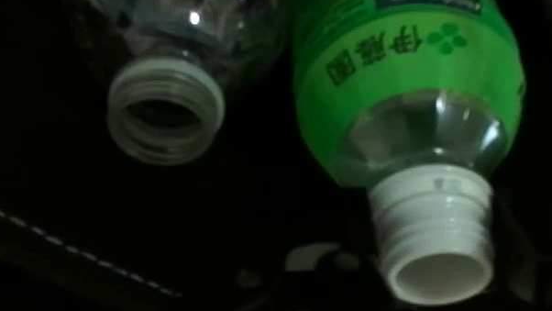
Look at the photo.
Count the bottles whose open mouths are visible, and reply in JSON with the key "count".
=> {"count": 2}
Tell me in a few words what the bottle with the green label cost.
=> Can't tell from the photo.
The spot at (442, 261) is it farther from camera than the spot at (313, 16)?
=> no
Estimate the camera's range to the spot at (52, 254). No need to be exact. Spell it out.
=> fourteen centimetres
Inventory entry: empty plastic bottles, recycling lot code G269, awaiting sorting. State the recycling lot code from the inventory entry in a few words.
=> G269
How far from the camera would you say the green bottle at (410, 49) is? No need to be exact. Spell it out.
=> sixteen centimetres
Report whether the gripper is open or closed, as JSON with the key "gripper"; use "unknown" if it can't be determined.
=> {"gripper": "unknown"}
